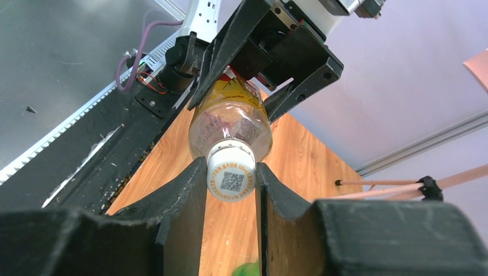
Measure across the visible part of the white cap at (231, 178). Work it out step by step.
True size ≈ 3.7 cm
Edge pixels: (231, 139), (231, 202)
Size in pixels = 202 - 139 = 63 px
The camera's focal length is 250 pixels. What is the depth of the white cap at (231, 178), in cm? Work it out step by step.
Depth = focal length · true size / size in pixels = 250 · 3.7 / 63 = 14.7 cm
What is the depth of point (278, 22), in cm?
22.6
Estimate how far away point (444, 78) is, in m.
0.704
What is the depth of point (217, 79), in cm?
23.1
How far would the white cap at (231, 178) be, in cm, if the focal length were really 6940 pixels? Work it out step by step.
Depth = focal length · true size / size in pixels = 6940 · 3.7 / 63 = 407.6 cm
